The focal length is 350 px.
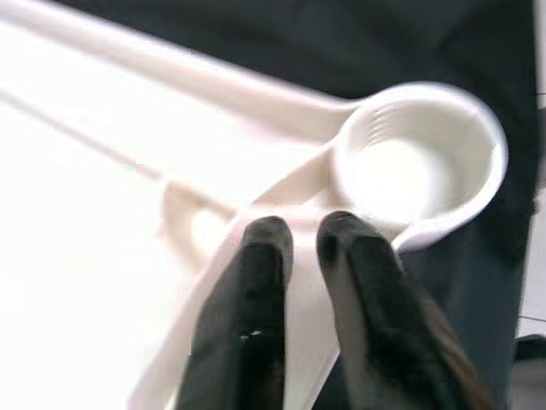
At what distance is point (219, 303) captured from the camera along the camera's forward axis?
0.214 ft

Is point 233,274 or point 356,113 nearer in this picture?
point 233,274

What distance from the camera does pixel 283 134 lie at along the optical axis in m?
0.147

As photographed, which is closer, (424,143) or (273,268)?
(273,268)

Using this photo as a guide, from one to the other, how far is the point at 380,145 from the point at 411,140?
1.3cm

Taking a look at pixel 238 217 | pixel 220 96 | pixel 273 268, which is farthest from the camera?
pixel 220 96

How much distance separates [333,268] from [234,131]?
9.1cm

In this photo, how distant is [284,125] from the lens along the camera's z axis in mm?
148

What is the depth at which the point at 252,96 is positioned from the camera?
15.3 centimetres

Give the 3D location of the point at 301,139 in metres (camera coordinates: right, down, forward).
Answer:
(0.011, -0.026, 0.144)

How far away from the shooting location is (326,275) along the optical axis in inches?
3.57

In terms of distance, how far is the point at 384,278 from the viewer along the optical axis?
0.064 metres

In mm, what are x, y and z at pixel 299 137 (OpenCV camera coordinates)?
(10, -27, 145)

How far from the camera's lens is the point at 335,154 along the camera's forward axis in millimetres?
131

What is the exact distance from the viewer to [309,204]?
128mm

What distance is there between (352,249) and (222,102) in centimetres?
11.2

